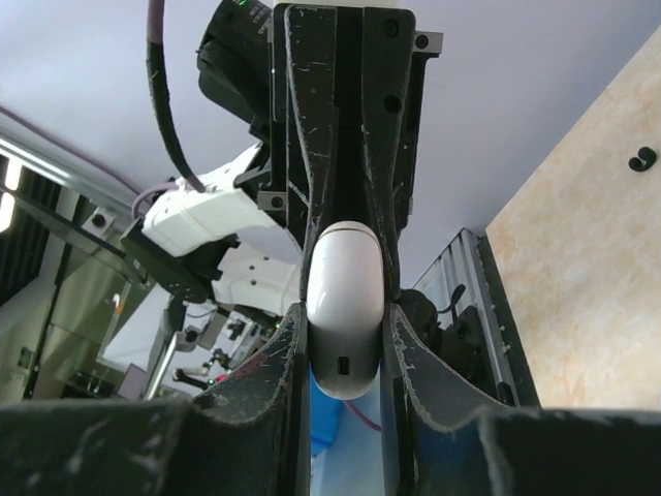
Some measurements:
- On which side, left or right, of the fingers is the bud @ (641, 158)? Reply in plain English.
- For alignment with the bud @ (641, 158), the direction of travel is right.
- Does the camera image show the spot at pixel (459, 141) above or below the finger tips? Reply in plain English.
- The spot at pixel (459, 141) appears above the finger tips in the camera image.
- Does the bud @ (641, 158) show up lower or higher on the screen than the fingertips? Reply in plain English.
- In the image, the bud @ (641, 158) appears higher than the fingertips.
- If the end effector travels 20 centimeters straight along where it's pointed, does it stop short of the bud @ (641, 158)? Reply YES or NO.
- YES.
